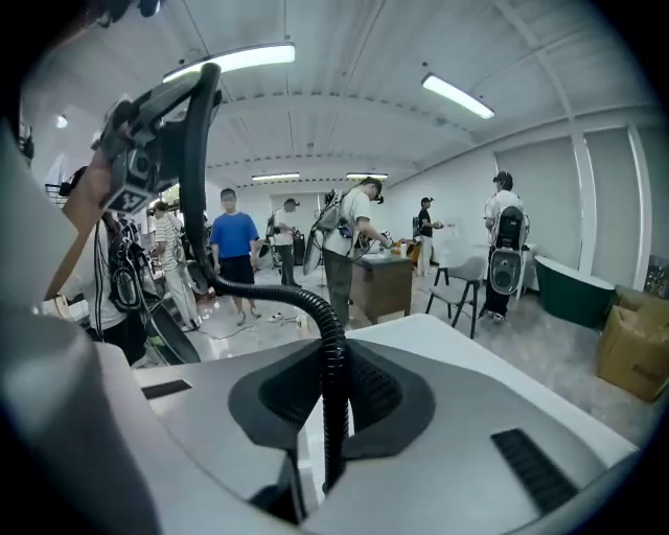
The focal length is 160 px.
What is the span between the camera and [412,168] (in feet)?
12.879

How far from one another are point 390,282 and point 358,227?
65.8cm

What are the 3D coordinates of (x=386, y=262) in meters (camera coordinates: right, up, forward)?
(0.509, 0.016, 1.461)

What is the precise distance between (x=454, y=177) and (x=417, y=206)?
149.3cm

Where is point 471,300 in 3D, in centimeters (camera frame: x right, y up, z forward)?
(127.3, -33.0, 114.7)

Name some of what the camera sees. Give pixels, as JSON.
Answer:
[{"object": "hose", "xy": [313, 308]}]

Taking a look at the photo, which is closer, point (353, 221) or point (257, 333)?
point (353, 221)

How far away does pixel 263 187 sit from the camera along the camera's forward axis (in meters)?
4.727

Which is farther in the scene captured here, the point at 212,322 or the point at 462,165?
the point at 462,165

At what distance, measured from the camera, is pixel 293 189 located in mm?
4876

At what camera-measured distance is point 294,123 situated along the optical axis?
2.140 m

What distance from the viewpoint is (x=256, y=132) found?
2.175 meters

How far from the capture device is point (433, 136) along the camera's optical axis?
240.1cm

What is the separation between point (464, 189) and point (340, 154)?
3115 mm

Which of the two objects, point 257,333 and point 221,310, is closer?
point 257,333

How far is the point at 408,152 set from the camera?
324.6 cm

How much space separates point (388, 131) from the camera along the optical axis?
243.5cm

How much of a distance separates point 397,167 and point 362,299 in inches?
161.24
